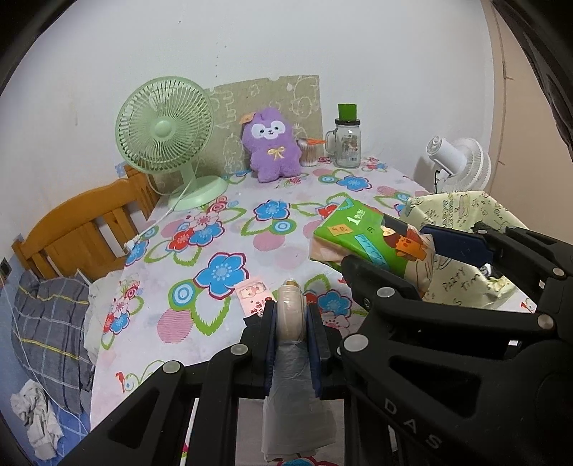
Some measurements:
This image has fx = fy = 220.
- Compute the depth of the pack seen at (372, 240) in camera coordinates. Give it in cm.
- Approx. 11.5 cm
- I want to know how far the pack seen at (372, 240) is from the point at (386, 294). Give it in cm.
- Approx. 4.2 cm
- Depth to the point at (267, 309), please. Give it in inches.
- Approx. 4.3 in
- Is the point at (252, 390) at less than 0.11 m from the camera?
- Yes
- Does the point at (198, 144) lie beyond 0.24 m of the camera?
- Yes
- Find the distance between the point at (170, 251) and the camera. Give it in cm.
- Approx. 37.5 cm
